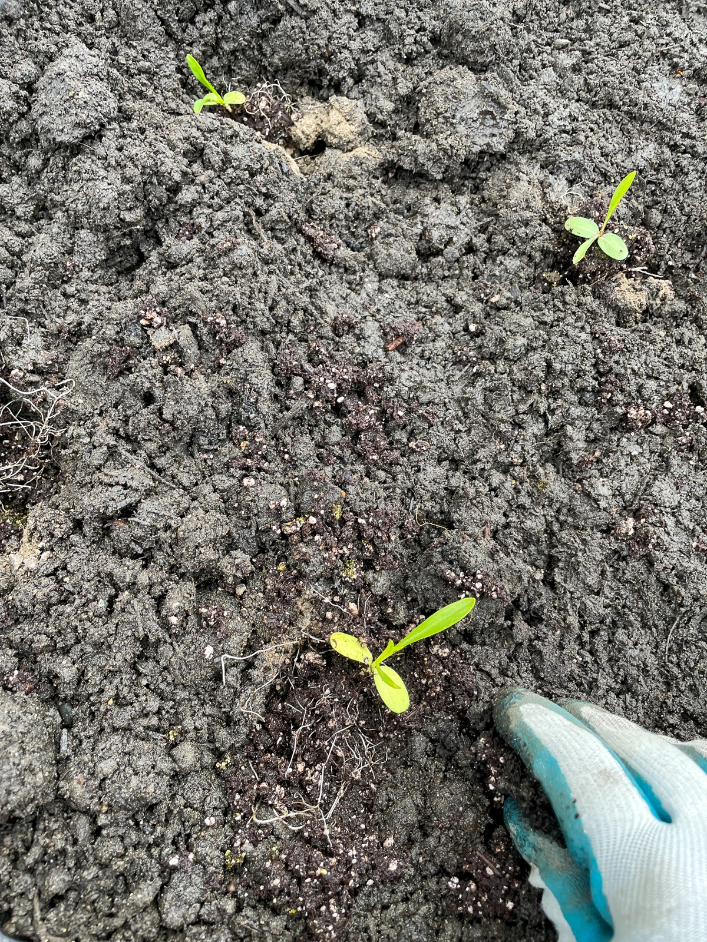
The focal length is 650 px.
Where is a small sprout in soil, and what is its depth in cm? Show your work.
Position in the image: (387, 673)
Endpoints: (369, 670), (474, 602)
Apparent size = sqrt((474 - 369)**2 + (670 - 602)**2) = 125 px
Physical size ~ 4.5 cm
Distance from the camera = focal length * physical size / apparent size = 650 * 4.5 / 125 = 23.4 cm
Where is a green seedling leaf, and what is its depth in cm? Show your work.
Position in the image: (436, 623)
Endpoints: (378, 659), (475, 599)
Apparent size = sqrt((475 - 378)**2 + (659 - 599)**2) = 114 px
Physical size ~ 4.0 cm
Distance from the camera = focal length * physical size / apparent size = 650 * 4.0 / 114 = 22.8 cm
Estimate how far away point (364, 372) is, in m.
0.271
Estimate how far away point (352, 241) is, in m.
0.290
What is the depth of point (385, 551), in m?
0.255
